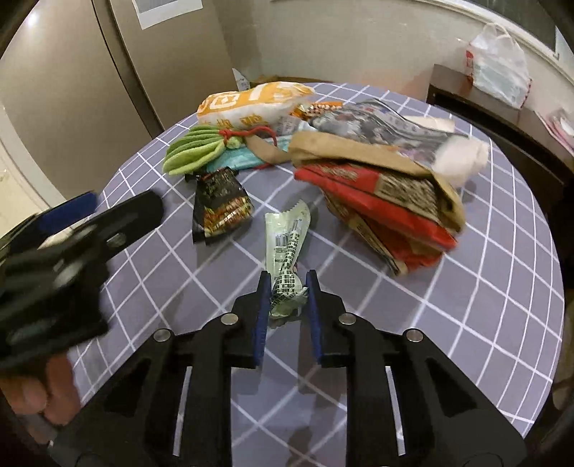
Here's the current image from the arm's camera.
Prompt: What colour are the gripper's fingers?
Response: The gripper's fingers are black.

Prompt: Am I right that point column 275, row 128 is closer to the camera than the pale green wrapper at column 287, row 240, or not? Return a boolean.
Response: False

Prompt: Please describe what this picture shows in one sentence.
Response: The picture shows a black gripper reaching over a table covered with a blue-grey checked cloth, on which several colourful wrappers and packets are scattered.

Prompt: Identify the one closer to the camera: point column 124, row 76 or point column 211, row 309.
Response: Point column 211, row 309

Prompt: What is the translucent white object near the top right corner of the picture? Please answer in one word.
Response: Bag

